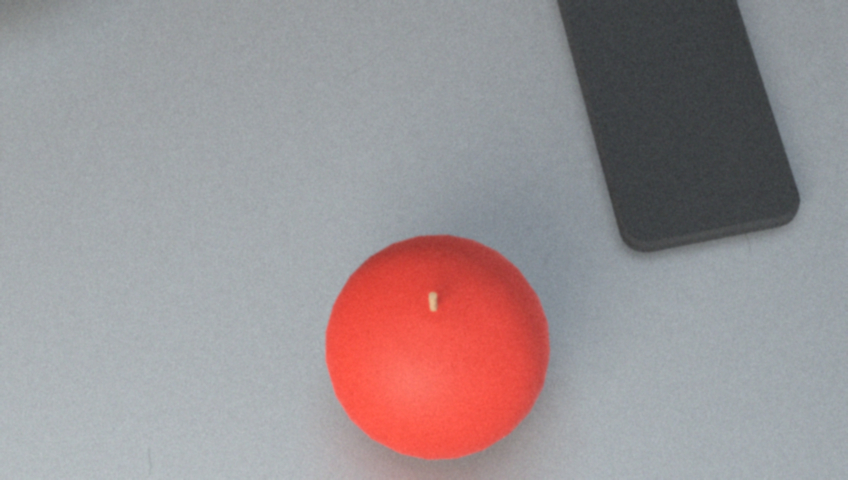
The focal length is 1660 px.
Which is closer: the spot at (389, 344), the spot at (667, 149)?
The spot at (389, 344) sits closer.
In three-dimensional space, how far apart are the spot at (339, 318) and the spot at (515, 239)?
Estimated: 0.100 meters.
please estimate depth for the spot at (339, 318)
0.562 meters, roughly.
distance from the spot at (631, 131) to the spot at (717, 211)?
I get 0.046 meters.
